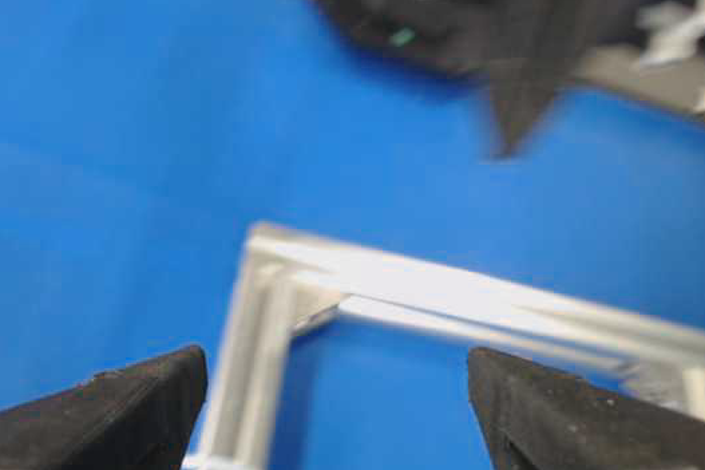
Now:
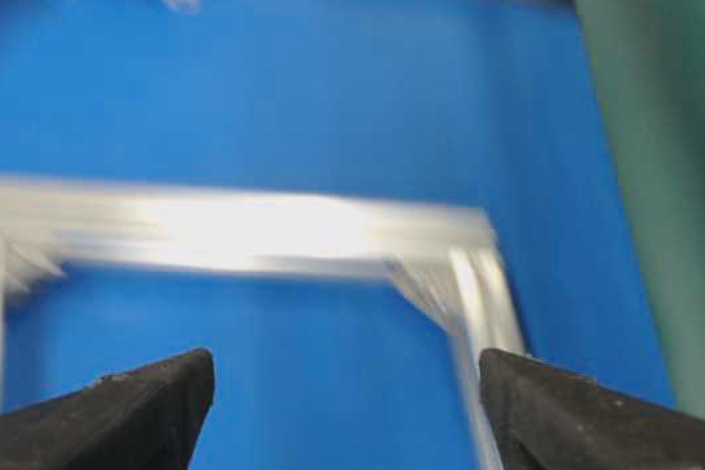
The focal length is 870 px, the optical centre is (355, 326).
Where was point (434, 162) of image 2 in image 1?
[662, 272]
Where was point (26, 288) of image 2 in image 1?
[308, 332]
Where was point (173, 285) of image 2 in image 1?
[425, 348]
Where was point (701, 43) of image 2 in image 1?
out of view
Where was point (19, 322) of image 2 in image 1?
[299, 360]
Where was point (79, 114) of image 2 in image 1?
[355, 189]
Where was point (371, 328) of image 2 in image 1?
hidden
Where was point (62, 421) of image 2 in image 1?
on the gripper
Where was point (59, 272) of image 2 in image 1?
[336, 322]
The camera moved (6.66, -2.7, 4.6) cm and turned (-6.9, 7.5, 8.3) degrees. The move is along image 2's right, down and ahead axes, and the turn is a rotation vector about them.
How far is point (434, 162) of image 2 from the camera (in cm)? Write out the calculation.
Same point in image 1: (662, 272)
Lens distortion: small
Without the rotation = (662, 272) rotated by (6.9, -7.5, -8.3) degrees = (525, 134)
Parallax in x = 525 - 434 = 91 px
Pixels from centre = 525 - 355 = 170 px
Depth = (focal length * move right - pixels from centre * move ahead) / parallax = (870 * 6.66 - 170 * 4.6) / 91 = (5794.2 - 782) / 91 = 5012.2 / 91 = 55.1 cm
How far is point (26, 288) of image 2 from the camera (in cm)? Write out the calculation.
Same point in image 1: (308, 332)
Lens distortion: small
Without the rotation = (308, 332) rotated by (6.9, -7.5, -8.3) degrees = (186, 242)
Parallax in x = 186 - 26 = 160 px
Pixels from centre = 186 - 355 = -169 px
Depth = (focal length * move right - pixels from centre * move ahead) / parallax = (870 * 6.66 - (-169) * 4.6) / 160 = (5794.2 - (-777.4)) / 160 = 6571.6 / 160 = 41.1 cm
